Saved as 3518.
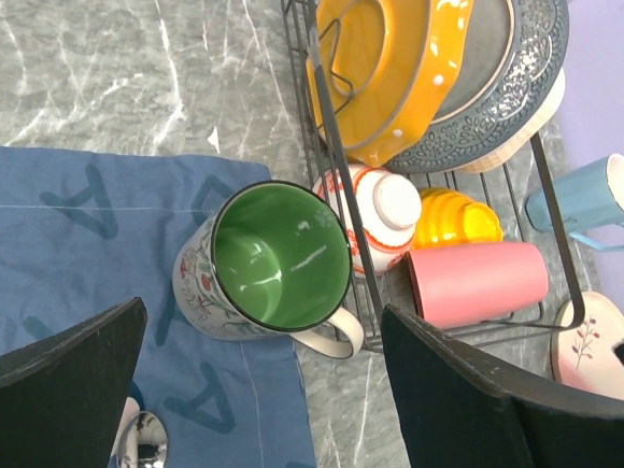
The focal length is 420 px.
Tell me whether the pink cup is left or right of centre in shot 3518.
right
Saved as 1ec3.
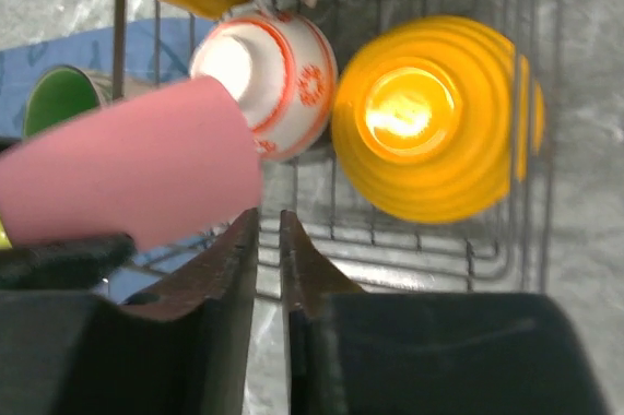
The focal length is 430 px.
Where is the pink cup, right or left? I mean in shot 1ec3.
left
